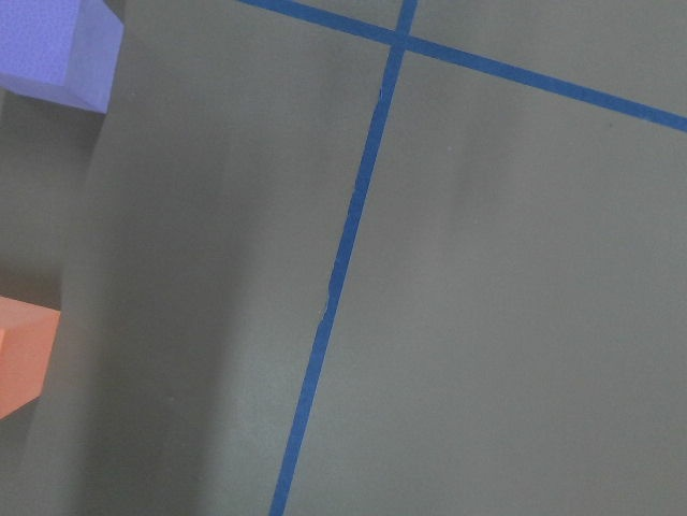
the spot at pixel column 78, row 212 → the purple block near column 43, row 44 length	110 millimetres.
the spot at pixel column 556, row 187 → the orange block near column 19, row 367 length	379 millimetres.
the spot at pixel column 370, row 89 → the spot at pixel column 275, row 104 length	68 millimetres.
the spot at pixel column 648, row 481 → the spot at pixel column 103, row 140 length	476 millimetres.
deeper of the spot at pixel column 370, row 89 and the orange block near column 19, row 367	The spot at pixel column 370, row 89.
